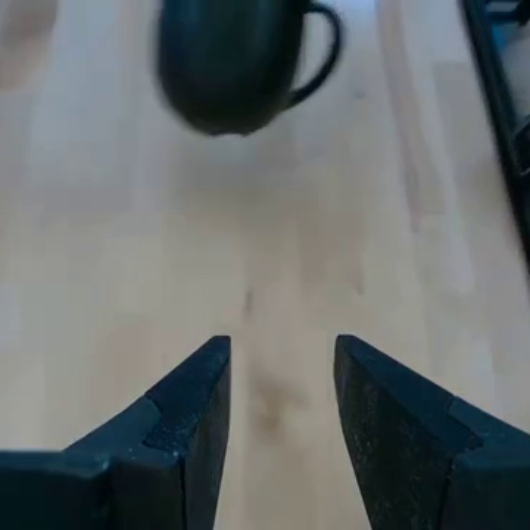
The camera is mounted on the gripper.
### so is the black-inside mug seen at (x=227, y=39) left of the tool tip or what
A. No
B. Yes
B. Yes

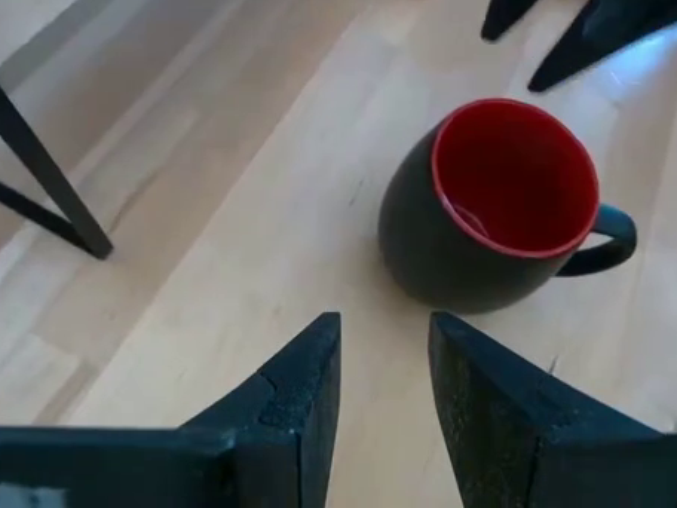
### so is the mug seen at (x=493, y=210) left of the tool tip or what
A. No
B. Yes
A. No

